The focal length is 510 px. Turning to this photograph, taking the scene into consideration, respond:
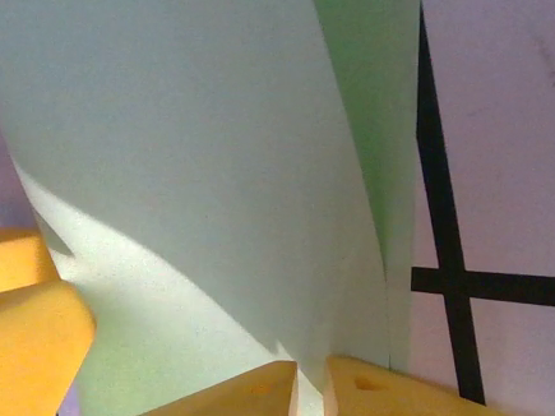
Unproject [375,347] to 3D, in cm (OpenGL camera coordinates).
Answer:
(1.6, -2.3, -8.4)

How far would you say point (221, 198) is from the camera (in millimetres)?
99

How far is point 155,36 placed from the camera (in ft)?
0.323

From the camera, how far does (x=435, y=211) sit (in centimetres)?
6.8

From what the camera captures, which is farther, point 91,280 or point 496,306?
point 91,280

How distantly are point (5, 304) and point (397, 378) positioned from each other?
0.256 ft

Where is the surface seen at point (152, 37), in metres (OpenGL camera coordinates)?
(-0.024, 0.033, -0.099)

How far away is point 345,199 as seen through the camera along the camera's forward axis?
7.8cm

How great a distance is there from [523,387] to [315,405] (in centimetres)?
4.2

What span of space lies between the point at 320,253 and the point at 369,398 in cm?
2.4

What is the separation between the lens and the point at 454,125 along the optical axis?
6.3cm

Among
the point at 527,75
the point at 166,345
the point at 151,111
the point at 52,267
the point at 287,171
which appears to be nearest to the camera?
the point at 527,75

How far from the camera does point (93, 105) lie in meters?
0.123

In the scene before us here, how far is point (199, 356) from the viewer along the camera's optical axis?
0.123m

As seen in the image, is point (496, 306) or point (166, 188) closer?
point (496, 306)

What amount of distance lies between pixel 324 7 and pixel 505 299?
47 millimetres

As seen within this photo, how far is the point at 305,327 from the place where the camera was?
9.4 centimetres

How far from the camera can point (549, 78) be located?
5.4 centimetres

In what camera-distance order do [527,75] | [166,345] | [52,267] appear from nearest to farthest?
[527,75] < [166,345] < [52,267]

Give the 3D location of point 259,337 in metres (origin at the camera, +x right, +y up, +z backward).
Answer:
(-0.004, -0.027, -0.104)

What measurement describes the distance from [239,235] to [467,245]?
4.6cm

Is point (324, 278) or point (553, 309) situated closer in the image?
point (553, 309)
